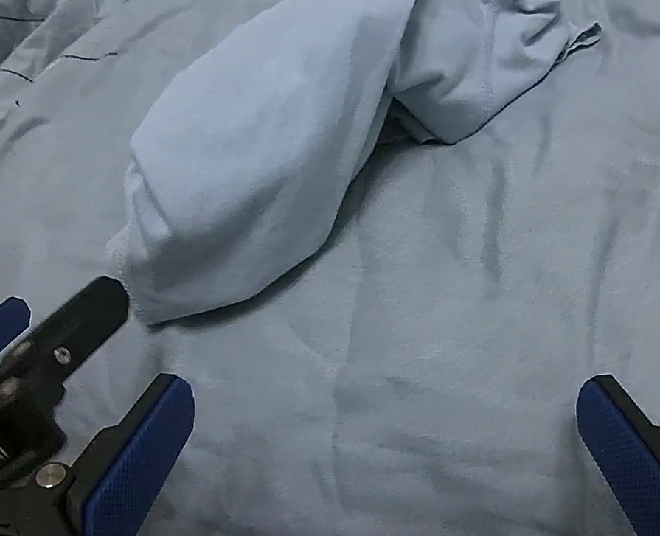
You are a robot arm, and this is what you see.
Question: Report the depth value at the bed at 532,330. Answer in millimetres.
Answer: 131 mm

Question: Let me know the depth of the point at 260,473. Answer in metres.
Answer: 0.145 m

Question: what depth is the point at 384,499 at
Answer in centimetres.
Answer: 12.7 cm

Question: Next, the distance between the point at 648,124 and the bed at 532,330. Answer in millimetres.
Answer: 100 mm

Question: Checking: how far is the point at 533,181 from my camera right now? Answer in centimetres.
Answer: 15.0 cm

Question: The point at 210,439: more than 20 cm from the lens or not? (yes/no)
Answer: no

